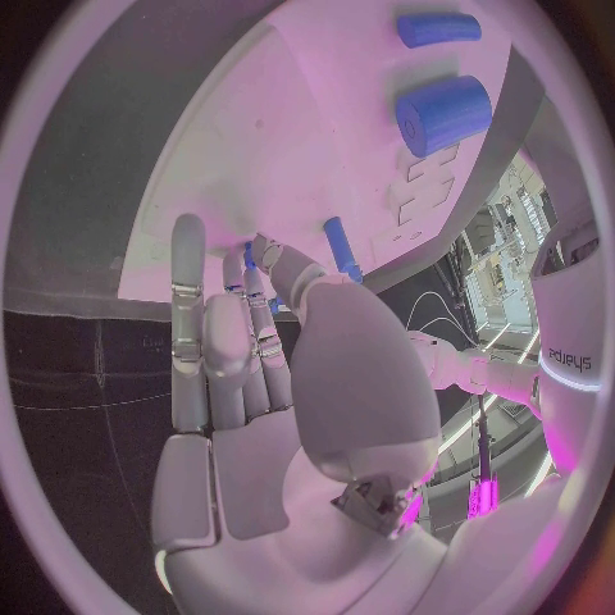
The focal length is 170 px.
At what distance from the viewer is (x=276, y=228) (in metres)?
0.15

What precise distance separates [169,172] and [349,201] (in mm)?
142

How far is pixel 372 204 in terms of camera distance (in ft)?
0.51

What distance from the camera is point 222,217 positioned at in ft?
0.37

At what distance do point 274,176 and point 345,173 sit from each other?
0.179ft

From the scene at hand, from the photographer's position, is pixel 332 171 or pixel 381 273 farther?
pixel 381 273

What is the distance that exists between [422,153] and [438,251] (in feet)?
1.84

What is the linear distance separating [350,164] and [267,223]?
0.253ft

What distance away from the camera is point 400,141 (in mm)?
94

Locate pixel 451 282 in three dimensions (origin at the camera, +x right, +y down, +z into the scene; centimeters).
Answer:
(71.5, -9.2, 63.1)

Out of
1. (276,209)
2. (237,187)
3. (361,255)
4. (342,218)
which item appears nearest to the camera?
(237,187)

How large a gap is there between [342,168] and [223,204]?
0.290 ft

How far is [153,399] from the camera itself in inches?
18.58

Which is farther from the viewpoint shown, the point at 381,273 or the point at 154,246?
the point at 381,273

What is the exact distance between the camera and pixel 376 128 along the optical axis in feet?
0.28

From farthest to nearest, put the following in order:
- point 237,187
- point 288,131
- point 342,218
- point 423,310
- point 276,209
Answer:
1. point 423,310
2. point 342,218
3. point 276,209
4. point 237,187
5. point 288,131

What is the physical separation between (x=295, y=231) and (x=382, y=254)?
20.2cm

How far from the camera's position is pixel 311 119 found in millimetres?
74

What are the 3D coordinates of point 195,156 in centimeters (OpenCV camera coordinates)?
(-5.6, -6.4, 6.8)

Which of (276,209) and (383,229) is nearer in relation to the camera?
(276,209)

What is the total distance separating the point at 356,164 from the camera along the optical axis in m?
0.11

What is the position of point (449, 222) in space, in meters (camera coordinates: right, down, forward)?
(0.301, -0.138, 0.258)

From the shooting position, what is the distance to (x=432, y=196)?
134mm
